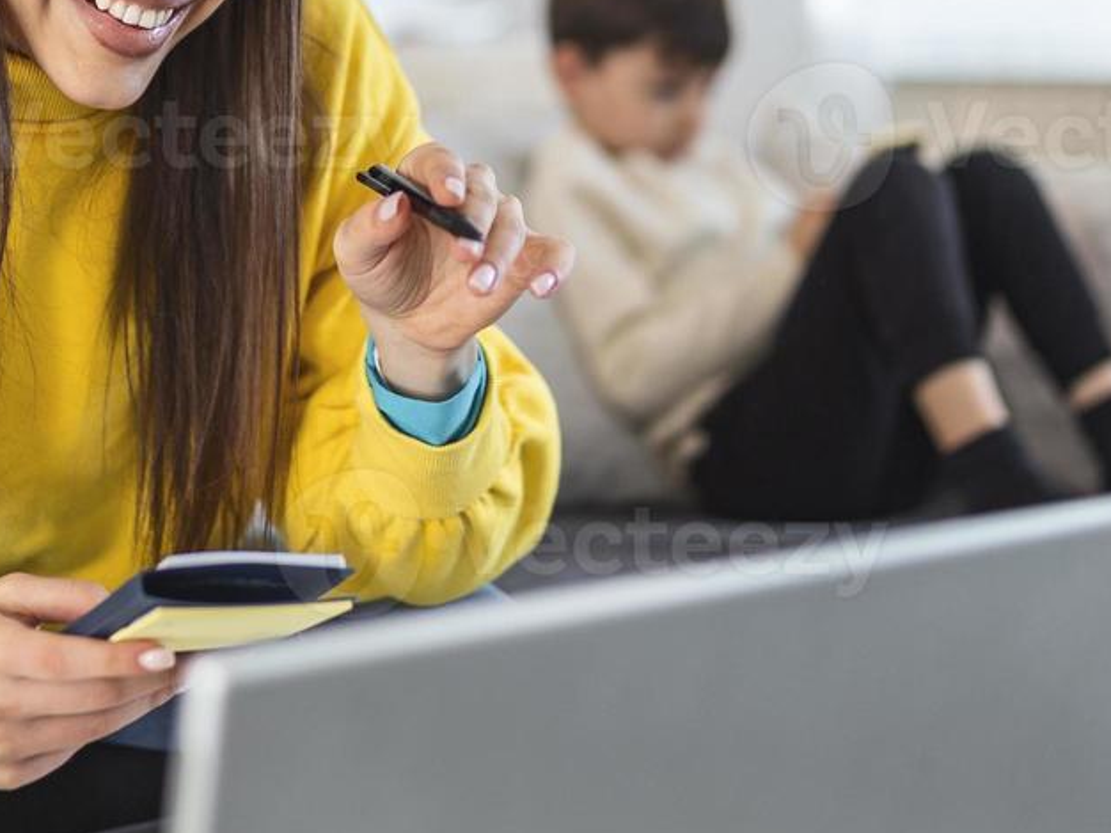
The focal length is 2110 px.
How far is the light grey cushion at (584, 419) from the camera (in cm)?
215.4
